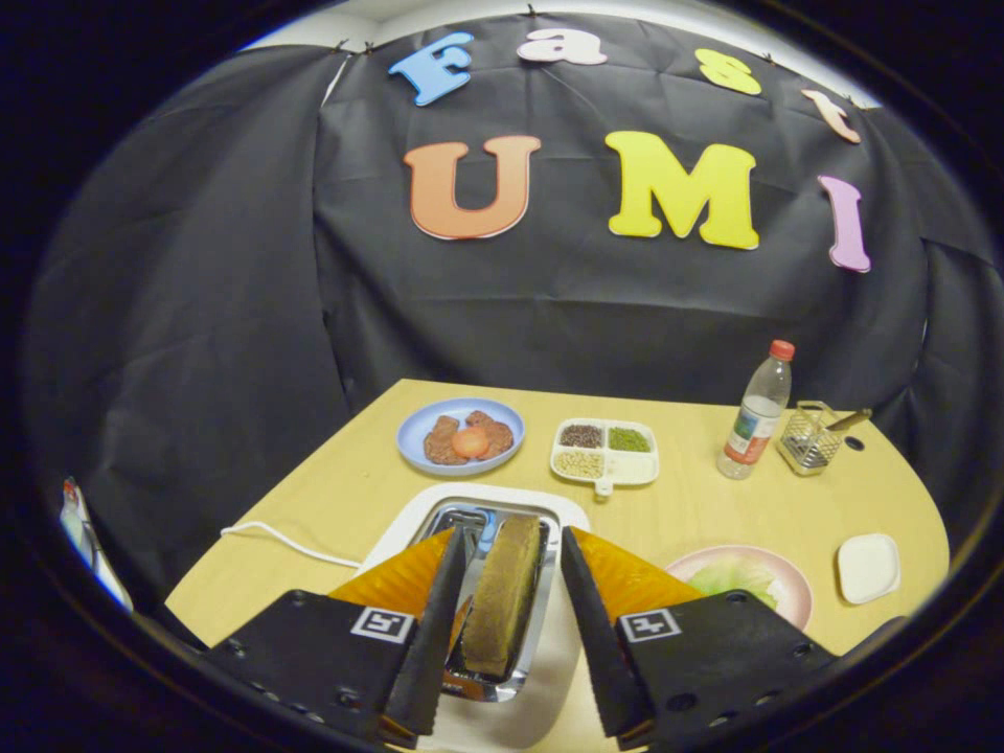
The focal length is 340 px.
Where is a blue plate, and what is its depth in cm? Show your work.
Location: (416, 427)
Edge pixels: (397, 436), (523, 436)
Size in pixels = 523 - 397 = 126 px
True size ≈ 20.2 cm
Distance = focal length × true size / size in pixels = 340 × 20.2 / 126 = 54.5 cm
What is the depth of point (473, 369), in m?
0.802
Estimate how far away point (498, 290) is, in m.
0.721
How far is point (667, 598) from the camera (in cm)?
7.2
